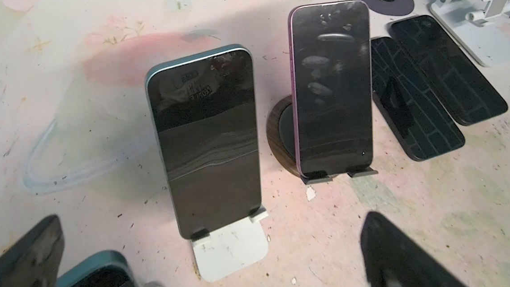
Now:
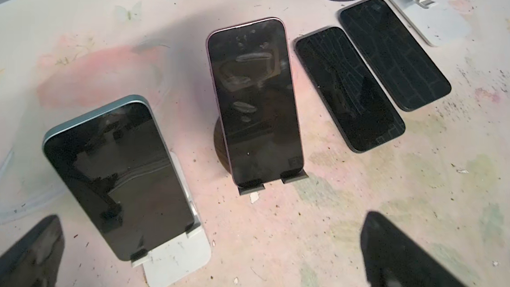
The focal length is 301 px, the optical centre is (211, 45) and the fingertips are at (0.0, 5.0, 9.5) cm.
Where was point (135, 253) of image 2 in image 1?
[196, 232]
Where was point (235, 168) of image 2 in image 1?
[303, 154]
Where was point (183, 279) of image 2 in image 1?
[236, 273]
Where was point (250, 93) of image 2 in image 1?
[328, 75]
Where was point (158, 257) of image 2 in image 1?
[211, 245]
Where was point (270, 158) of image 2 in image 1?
[340, 147]
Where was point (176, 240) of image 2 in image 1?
[234, 226]
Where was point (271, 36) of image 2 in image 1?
[355, 19]
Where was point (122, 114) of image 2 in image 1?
[228, 60]
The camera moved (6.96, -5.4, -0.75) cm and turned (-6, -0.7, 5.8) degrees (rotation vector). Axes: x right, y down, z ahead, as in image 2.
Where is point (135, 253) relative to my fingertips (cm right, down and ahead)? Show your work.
Match in image 1: (196, 232)
Lens distortion: small
Corrected for the turn = (196, 232) rotated by (6, 0.7, -5.8) degrees = (217, 191)
Disparity in x = 217 - 135 = 82 px
Pixels from centre = 217 - 211 = 6 px
Depth = (focal length × move right - pixels from centre × move ahead) / disparity = (301 × 6.96 - 6 × (-0.75)) / 82 = (2094.96 - (-4.5)) / 82 = 2099.46 / 82 = 25.6 cm
Right of the camera ≈ -6.4 cm
Down from the camera ≈ 16.5 cm
Offset = (right, down, depth) - fingertips = (-6.4, 16.5, 25.6) - (0.0, 5.0, 9.5) = (-6.4, 11.5, 16.1) cm
Between the fingers? no
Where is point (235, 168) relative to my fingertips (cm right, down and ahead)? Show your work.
Match in image 1: (303, 154)
Lens distortion: small
Corrected for the turn = (303, 154) rotated by (6, 0.7, -5.8) degrees = (313, 110)
Disparity in x = 313 - 235 = 78 px
Pixels from centre = 313 - 211 = 102 px
Depth = (focal length × move right - pixels from centre × move ahead) / disparity = (301 × 6.96 - 102 × (-0.75)) / 78 = (2094.96 - (-76.5)) / 78 = 2171.46 / 78 = 27.8 cm
Right of the camera ≈ 2.2 cm
Down from the camera ≈ 10.6 cm
Offset = (right, down, depth) - fingertips = (2.2, 10.6, 27.8) - (0.0, 5.0, 9.5) = (2.2, 5.6, 18.3) cm
Between the fingers? no
